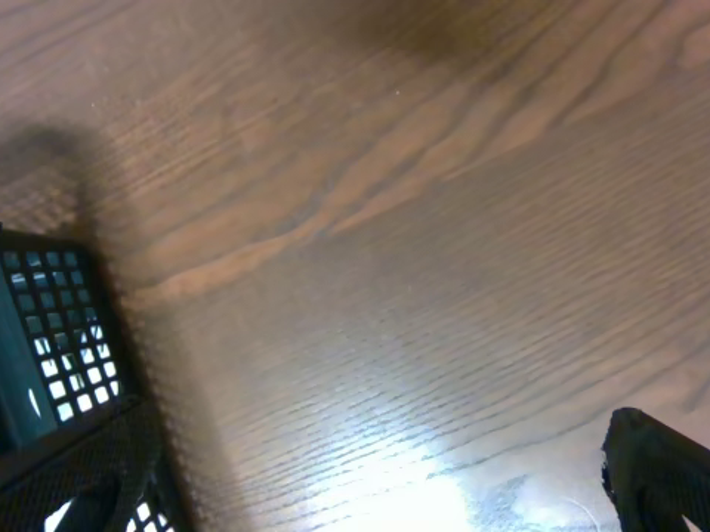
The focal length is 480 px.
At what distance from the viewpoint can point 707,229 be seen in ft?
0.846

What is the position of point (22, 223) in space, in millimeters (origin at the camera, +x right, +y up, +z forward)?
(-226, 29, 336)

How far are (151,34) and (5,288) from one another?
17.9 cm

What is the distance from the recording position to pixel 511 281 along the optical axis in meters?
0.279

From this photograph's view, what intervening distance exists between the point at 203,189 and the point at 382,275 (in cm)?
12.7

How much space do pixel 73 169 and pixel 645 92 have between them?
359mm

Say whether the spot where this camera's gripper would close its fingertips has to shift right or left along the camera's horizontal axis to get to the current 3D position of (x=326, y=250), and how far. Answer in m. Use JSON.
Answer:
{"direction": "left", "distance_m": 0.022}

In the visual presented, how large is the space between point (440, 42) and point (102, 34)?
219mm

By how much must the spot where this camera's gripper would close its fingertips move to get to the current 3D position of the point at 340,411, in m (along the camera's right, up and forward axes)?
(-0.013, -0.057, 0.207)

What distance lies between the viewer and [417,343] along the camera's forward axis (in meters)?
0.291

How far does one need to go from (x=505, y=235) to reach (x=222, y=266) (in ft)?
0.579

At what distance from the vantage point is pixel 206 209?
0.311m

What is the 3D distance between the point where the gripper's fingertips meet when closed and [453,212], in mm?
207

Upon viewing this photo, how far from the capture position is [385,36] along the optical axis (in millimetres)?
285

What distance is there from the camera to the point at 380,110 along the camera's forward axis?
28.8 centimetres

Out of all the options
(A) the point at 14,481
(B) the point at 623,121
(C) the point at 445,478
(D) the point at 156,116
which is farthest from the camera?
(D) the point at 156,116

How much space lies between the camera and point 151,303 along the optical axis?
321 mm

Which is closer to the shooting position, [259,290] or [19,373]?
[259,290]

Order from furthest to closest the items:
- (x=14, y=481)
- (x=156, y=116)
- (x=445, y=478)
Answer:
1. (x=156, y=116)
2. (x=445, y=478)
3. (x=14, y=481)

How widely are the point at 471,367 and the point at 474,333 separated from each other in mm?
21

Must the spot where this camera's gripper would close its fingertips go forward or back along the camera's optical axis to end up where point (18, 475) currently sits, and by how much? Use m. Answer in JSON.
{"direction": "back", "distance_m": 0.026}

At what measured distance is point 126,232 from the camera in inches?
12.68

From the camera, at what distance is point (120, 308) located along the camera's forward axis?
0.326 meters

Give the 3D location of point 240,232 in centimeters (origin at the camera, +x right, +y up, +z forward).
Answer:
(-7.2, 2.1, 30.8)

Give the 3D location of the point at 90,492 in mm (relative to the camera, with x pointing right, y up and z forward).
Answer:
(-43, -37, 79)

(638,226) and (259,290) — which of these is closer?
(638,226)

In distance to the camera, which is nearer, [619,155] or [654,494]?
[654,494]
